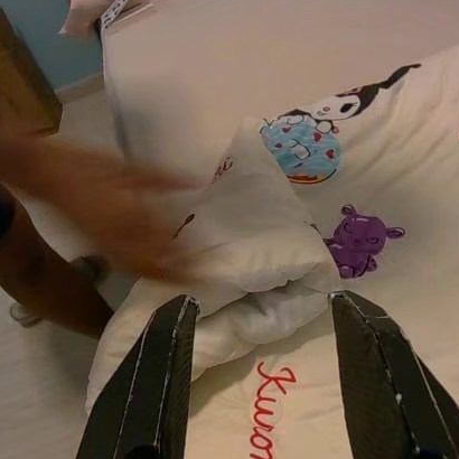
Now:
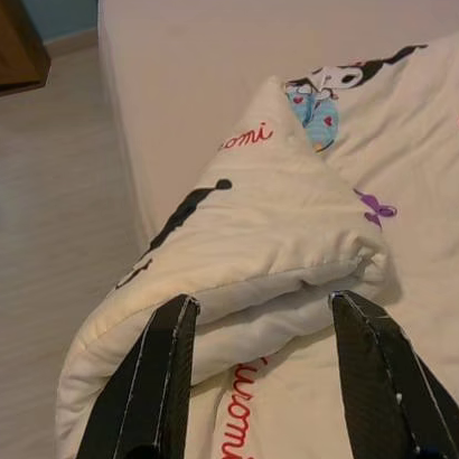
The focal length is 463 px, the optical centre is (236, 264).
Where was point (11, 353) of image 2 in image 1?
[41, 394]
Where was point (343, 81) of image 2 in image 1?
[341, 110]
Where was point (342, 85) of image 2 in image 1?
[340, 115]
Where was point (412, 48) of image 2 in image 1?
[406, 69]
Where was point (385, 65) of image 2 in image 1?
[381, 90]
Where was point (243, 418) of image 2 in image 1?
[267, 449]
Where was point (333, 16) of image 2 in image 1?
[327, 43]
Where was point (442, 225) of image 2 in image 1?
[451, 240]
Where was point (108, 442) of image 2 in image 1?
on the gripper
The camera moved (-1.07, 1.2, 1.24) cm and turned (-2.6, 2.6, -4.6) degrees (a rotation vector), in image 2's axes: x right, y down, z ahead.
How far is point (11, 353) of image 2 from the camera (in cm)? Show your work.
Match in image 1: (41, 394)
Lens distortion: small
Without the rotation = (41, 394) rotated by (2.6, -2.6, 4.6) degrees = (9, 357)
Shift in y = 357 - 353 = 4 px, too small to triangulate
Depth ≈ 100.3 cm
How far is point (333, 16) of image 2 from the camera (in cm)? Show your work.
Match in image 1: (327, 43)
Lens distortion: small
Without the rotation = (327, 43) rotated by (2.6, -2.6, 4.6) degrees = (326, 26)
Shift in y = 26 - 16 = 10 px
Pixels from centre = 26 - 264 = -238 px
Depth = (focal length · move down - pixels from centre · move ahead) / shift = (463 · 1.2 - (-238) · 1.24) / 10 = (555.6 - (-295.12)) / 10 = 850.72 / 10 = 85.1 cm
